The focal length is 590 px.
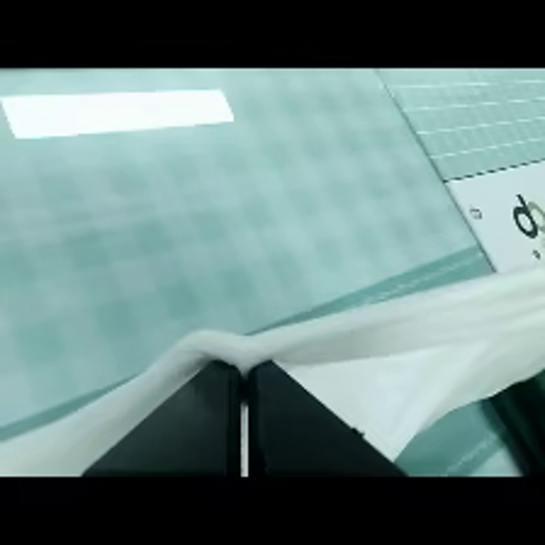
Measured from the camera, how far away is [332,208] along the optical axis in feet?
2.334

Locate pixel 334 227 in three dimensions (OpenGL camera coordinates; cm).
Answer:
(9.6, 6.5, -69.8)

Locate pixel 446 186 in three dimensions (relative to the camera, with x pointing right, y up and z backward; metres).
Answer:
(0.273, 0.136, -0.828)

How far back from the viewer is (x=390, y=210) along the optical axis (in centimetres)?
75.6

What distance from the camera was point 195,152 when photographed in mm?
660

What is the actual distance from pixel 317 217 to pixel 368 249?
0.074 metres

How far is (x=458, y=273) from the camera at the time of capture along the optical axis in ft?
2.494

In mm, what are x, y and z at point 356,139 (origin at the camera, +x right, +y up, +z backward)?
(138, 192, -789)

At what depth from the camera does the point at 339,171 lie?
74.6 cm

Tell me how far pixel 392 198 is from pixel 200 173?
27.0 centimetres

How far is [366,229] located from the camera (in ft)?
2.363

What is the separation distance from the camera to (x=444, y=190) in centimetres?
83.0

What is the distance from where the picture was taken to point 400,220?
2.481 feet

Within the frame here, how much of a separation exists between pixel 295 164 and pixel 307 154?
0.095ft

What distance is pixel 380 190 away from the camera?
76.5cm
